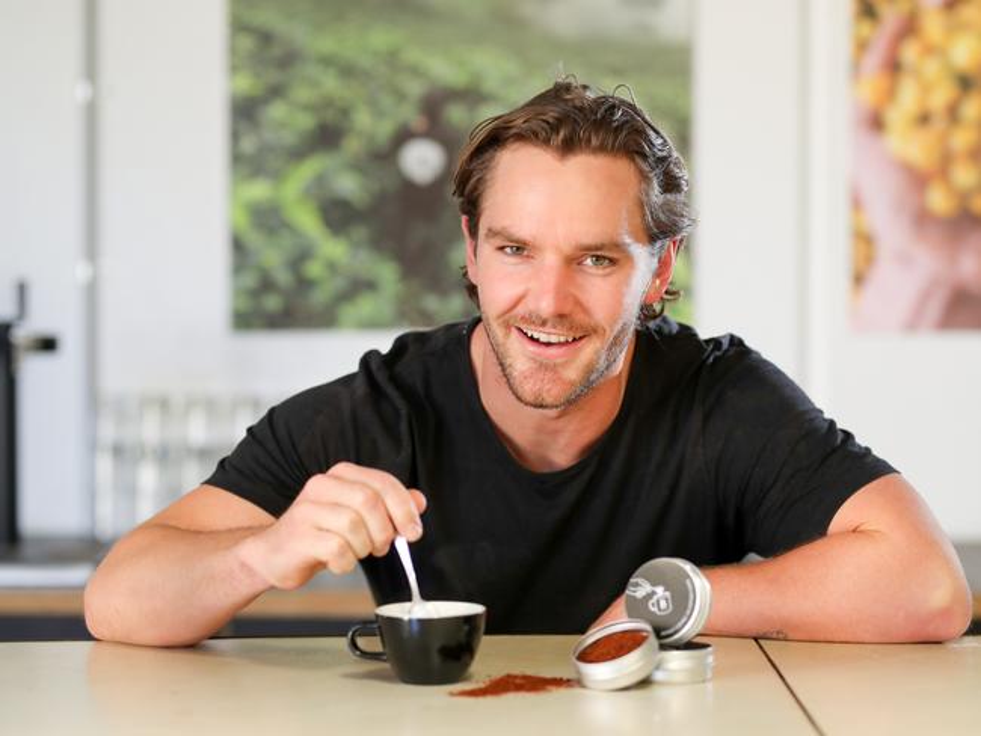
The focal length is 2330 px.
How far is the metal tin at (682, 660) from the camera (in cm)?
144.0
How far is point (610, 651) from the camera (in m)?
1.41
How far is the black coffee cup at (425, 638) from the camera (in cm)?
142.9
